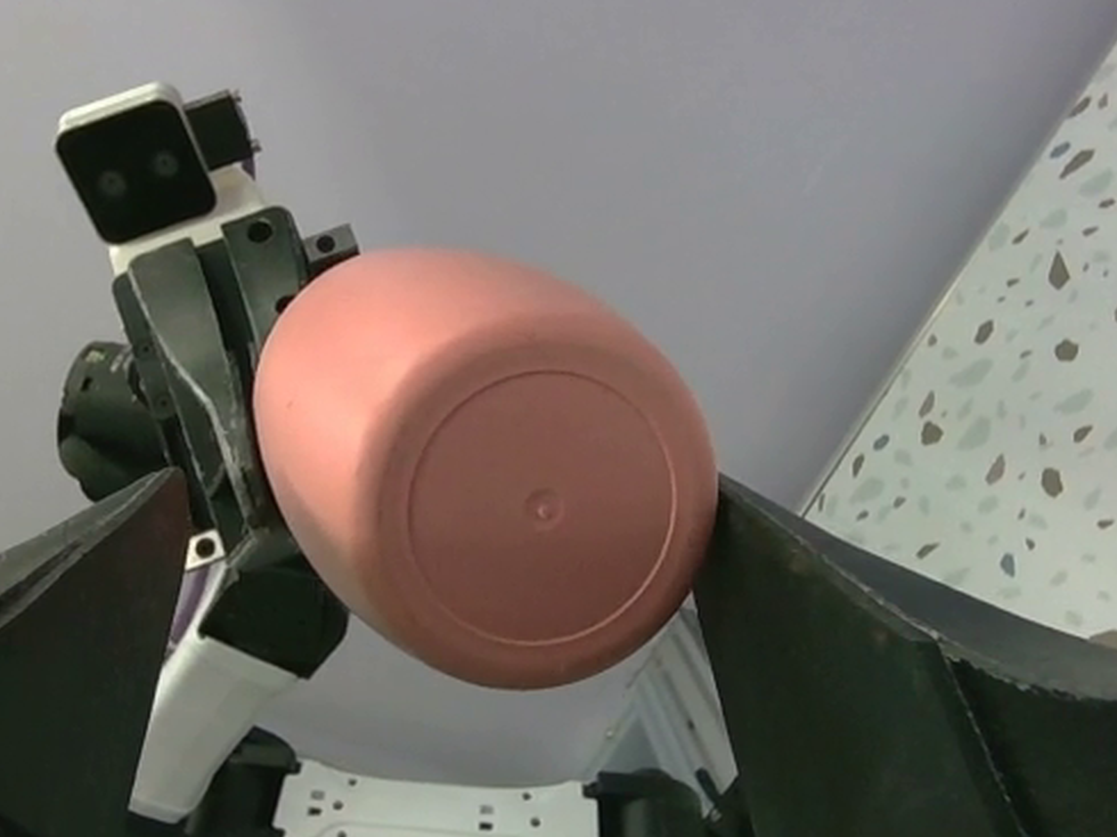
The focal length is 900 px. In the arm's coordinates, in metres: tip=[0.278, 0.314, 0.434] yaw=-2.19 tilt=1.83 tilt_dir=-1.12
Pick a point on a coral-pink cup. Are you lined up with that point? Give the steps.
Coral-pink cup: at (486, 457)
Going straight down, the gripper lands at: (433, 493)
Offset right in the image ≈ 0.019 m
Offset up in the image ≈ -0.028 m, after correcting for the viewing angle (in raw pixels, the point is above the landing spot)
Image right, in the arm's axes = (cos(yaw), sin(yaw)) = (cos(-2.19), sin(-2.19)) = (-0.580, -0.814)
Image up, in the arm's axes = (-sin(yaw), cos(yaw)) = (0.814, -0.580)
Move = offset right × image right + offset up × image up = 0.019 × (-0.580, -0.814) + (-0.028) × (0.814, -0.580) = (-0.034, 0.001) m
Target = tip + move = (0.278, 0.314) + (-0.034, 0.001) = (0.244, 0.315) m
Length of the move = √((-0.034)² + 0.001²) = 0.034 m
Lined up (within 0.02 m)? 0.034 ≥ 0.02, so no
